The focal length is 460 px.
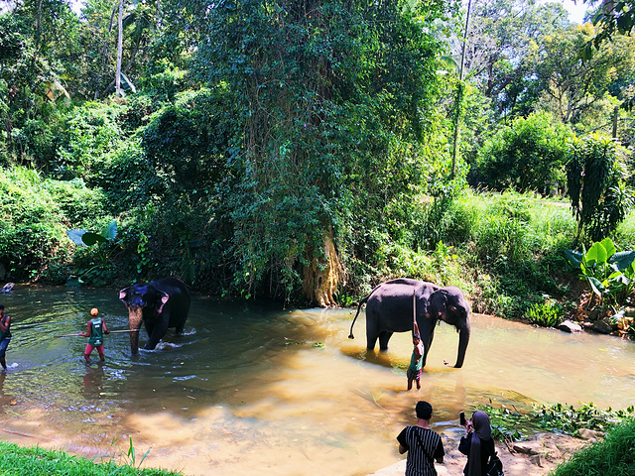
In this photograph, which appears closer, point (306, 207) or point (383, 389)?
point (383, 389)

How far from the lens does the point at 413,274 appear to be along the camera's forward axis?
13.8 m

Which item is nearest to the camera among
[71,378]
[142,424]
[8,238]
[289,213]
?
[142,424]

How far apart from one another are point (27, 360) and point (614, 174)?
1524 cm

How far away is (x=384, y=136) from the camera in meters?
12.9

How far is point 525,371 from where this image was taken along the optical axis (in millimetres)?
8844

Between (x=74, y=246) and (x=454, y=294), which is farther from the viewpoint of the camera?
(x=74, y=246)

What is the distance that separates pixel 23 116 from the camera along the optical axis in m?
21.3

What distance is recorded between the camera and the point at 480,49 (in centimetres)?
3409

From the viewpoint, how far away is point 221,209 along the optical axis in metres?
14.7

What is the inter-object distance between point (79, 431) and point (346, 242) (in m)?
8.37

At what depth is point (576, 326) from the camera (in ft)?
39.8

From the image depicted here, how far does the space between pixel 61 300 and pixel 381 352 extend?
914 centimetres

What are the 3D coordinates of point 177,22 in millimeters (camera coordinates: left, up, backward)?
(3987, 6128, -13117)

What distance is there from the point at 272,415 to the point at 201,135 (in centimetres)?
1083

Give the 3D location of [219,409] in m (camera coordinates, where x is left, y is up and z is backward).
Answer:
(1.41, -2.46, -6.64)

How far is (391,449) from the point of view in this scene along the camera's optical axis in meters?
5.65

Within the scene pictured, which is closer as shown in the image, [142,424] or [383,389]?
[142,424]

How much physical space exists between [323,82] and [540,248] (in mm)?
8549

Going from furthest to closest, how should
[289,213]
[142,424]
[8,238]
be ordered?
[8,238] > [289,213] > [142,424]

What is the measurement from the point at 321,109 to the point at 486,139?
14769mm

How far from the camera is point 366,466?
17.2ft

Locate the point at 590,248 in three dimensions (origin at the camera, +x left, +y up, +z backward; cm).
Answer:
(-761, -29, -1285)
